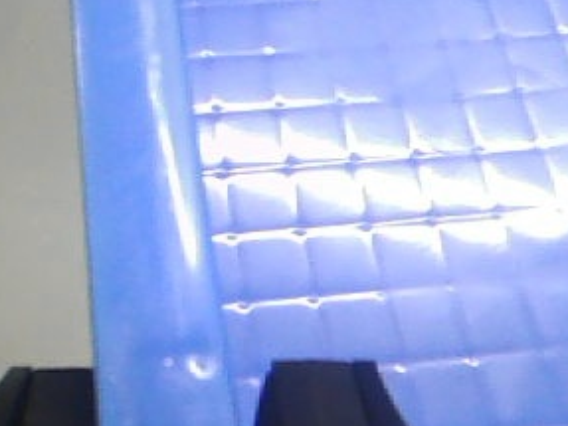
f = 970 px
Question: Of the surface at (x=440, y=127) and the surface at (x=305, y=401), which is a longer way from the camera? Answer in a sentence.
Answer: Of the surface at (x=440, y=127) and the surface at (x=305, y=401), the one farther from the camera is the surface at (x=440, y=127).

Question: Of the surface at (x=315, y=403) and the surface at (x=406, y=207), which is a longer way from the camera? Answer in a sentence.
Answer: Of the surface at (x=315, y=403) and the surface at (x=406, y=207), the one farther from the camera is the surface at (x=406, y=207).

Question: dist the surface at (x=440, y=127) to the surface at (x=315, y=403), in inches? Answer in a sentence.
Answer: As the crow flies, the surface at (x=440, y=127) to the surface at (x=315, y=403) is 8.8 inches.

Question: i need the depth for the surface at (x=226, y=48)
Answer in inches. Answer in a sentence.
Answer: The distance from the camera to the surface at (x=226, y=48) is 12.7 inches.

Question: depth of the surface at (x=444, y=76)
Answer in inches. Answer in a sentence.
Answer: The camera is separated from the surface at (x=444, y=76) by 12.8 inches.

